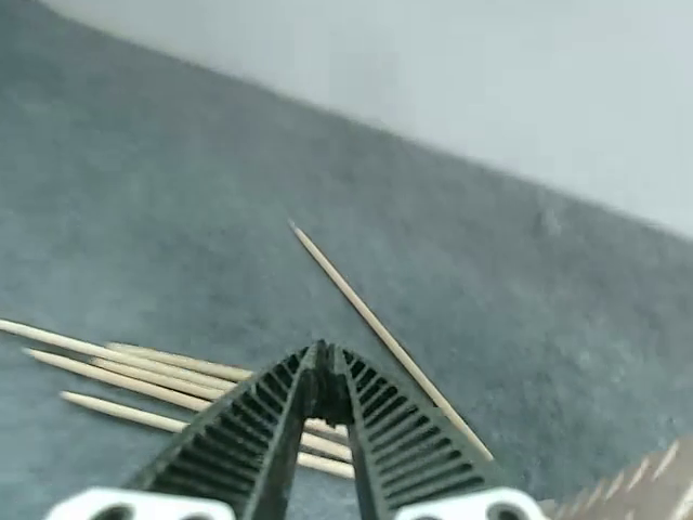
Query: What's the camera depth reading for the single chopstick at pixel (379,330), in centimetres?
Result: 32.4
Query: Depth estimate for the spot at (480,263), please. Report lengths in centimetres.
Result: 36.7
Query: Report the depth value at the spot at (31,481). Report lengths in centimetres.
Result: 25.7
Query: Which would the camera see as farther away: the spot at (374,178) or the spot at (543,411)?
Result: spot at (374,178)
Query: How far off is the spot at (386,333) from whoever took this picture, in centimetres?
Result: 32.3
